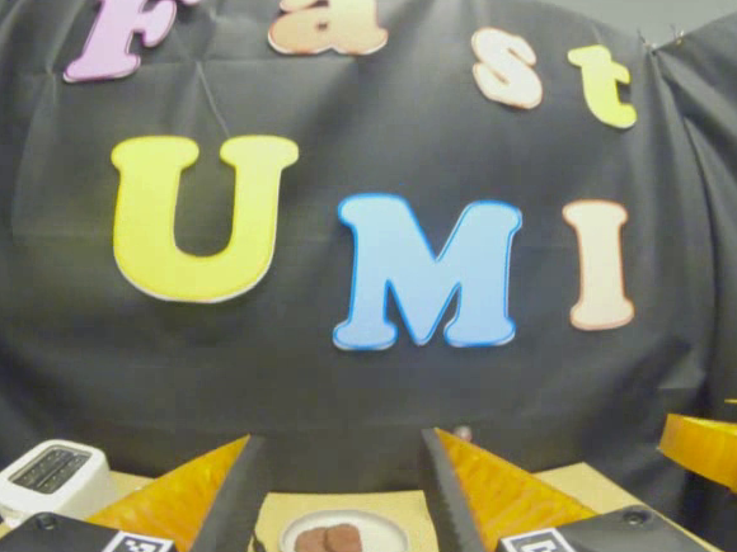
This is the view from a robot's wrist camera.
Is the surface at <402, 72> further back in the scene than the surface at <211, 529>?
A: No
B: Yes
B
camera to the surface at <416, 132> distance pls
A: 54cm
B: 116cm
A
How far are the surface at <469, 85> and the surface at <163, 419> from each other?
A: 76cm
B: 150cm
A
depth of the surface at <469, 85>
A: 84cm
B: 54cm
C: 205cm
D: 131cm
B
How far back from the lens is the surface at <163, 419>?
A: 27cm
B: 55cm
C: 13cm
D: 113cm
B
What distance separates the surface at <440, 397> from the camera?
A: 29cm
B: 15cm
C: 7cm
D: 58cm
D
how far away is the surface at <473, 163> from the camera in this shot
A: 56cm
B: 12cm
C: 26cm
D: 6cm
A
